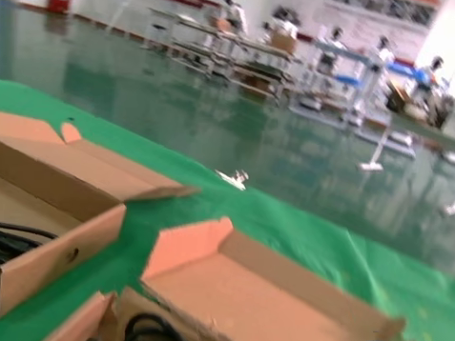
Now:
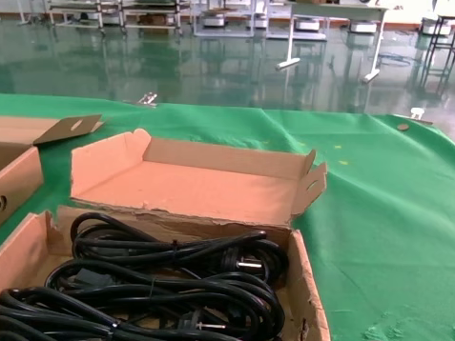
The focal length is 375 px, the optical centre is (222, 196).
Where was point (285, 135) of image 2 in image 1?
[369, 279]
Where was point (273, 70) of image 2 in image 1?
[352, 167]
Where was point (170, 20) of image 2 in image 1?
[271, 88]
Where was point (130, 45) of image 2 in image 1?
[227, 96]
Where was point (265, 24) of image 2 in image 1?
[359, 121]
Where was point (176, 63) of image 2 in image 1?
[262, 127]
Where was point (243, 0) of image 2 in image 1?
[345, 93]
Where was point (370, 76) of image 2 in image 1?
[451, 211]
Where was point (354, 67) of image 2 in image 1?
[434, 192]
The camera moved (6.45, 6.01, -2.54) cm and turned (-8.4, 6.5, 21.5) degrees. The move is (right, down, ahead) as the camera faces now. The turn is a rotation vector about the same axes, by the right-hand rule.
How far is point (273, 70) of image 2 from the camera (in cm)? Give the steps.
Match in image 1: (352, 167)
Lens distortion: small
Without the rotation = (352, 167) rotated by (8.4, -6.5, -21.5) degrees = (280, 75)
Parallax in x = 280 − 273 = 7 px, too small to triangulate
Estimated depth ≈ 330.7 cm
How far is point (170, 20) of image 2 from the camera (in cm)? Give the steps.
Match in image 1: (271, 88)
Lens distortion: small
Without the rotation = (271, 88) rotated by (8.4, -6.5, -21.5) degrees = (175, 24)
Parallax in x = 175 − 170 = 5 px, too small to triangulate
Estimated depth ≈ 431.3 cm
